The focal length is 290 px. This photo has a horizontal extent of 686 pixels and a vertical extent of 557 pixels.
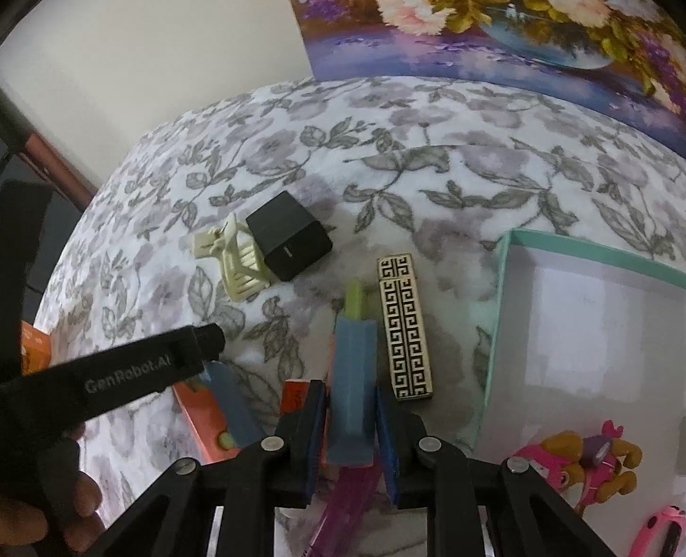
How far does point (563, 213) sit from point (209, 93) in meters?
0.59

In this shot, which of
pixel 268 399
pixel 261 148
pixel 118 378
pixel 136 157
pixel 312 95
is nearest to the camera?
pixel 118 378

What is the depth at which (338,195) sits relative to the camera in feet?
0.73

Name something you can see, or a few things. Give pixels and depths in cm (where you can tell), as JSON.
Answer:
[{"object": "blue foam block", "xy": [353, 381], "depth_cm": 10.4}, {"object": "teal-rimmed box", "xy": [502, 310]}, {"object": "pink wristband", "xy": [663, 542]}]

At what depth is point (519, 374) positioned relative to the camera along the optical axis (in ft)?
0.42

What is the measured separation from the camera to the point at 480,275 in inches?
6.38

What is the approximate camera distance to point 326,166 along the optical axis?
0.24 m

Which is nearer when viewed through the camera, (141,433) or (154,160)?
(141,433)

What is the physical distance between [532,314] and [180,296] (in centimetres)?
25.6

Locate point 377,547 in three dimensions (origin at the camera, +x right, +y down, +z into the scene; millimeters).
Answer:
(18, 139, 103)

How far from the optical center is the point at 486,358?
13.9cm

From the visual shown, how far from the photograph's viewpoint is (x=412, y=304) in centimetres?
15.0

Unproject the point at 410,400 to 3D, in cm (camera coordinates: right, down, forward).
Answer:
(3.4, 6.1, 13.5)

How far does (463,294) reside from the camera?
0.16m

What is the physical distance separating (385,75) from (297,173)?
0.21m

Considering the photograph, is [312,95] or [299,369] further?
[312,95]

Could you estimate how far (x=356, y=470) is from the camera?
0.397ft

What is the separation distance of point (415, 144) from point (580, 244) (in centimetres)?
15.9
